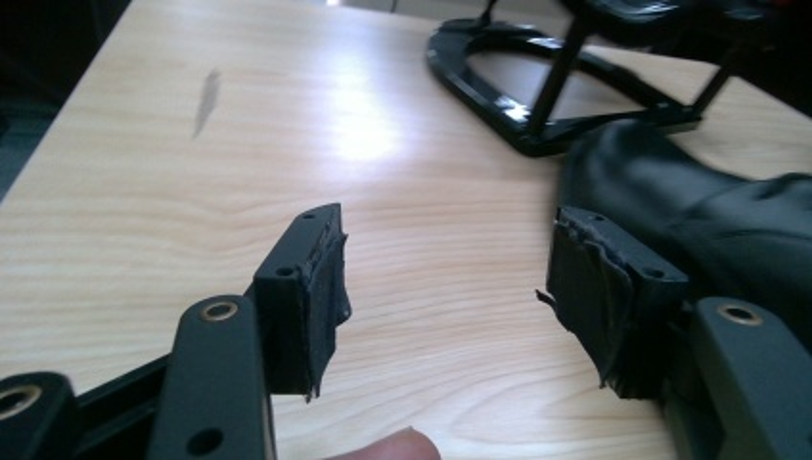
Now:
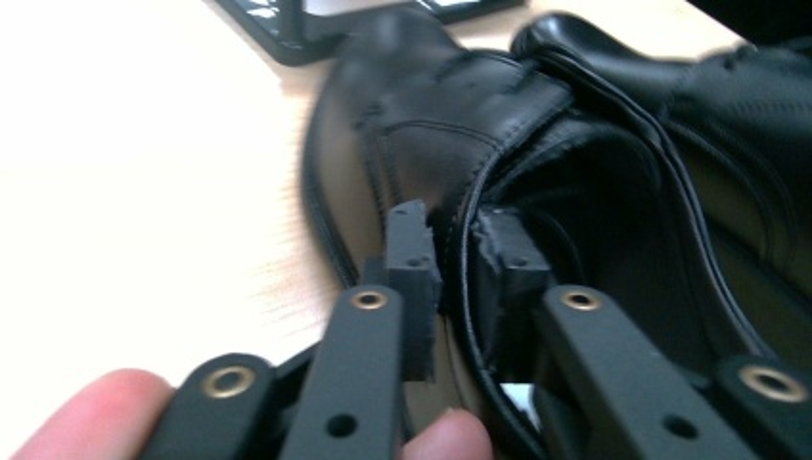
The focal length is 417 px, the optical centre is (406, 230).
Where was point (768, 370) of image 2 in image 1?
on the gripper
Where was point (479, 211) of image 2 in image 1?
out of view
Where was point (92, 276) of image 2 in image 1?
[432, 307]
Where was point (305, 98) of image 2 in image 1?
[546, 185]
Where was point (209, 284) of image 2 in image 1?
[521, 330]
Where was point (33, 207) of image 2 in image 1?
[375, 243]
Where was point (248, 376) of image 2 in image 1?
on the gripper
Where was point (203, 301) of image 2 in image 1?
[521, 344]
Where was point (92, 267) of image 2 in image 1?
[429, 299]
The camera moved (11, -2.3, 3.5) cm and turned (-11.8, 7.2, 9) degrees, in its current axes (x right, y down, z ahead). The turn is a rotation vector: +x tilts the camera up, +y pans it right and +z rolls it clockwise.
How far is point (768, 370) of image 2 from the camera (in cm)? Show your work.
Same point in image 1: it moves with the camera, so can't triangulate
Depth ≈ 6.0 cm
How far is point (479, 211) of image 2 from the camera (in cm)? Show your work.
Same point in image 1: out of view, so can't triangulate
Depth ≈ 10.1 cm
